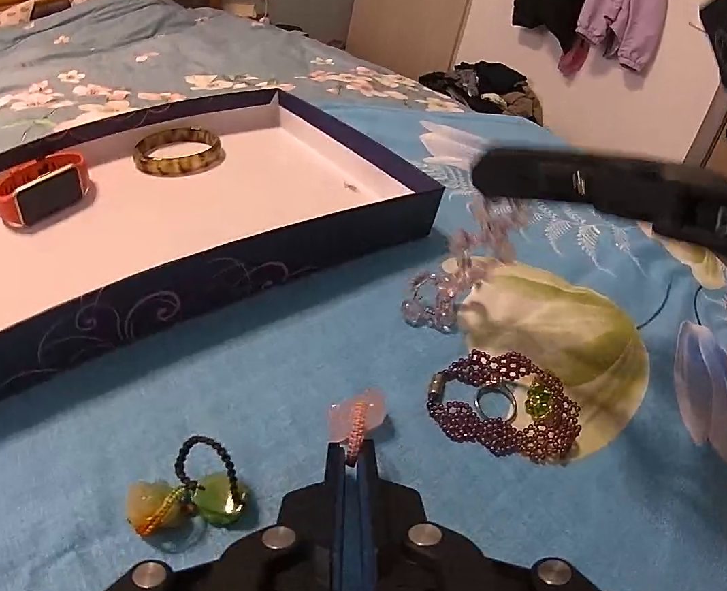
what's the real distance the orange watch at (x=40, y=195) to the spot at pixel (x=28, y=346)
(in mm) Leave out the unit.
120
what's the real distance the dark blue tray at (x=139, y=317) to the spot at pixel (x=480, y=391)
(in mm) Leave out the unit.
137
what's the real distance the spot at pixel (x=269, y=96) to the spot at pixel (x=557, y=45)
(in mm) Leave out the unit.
1622
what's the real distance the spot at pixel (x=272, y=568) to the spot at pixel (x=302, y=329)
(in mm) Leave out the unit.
109
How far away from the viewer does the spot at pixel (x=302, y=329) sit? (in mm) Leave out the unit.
167
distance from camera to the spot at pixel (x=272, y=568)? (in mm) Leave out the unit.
66
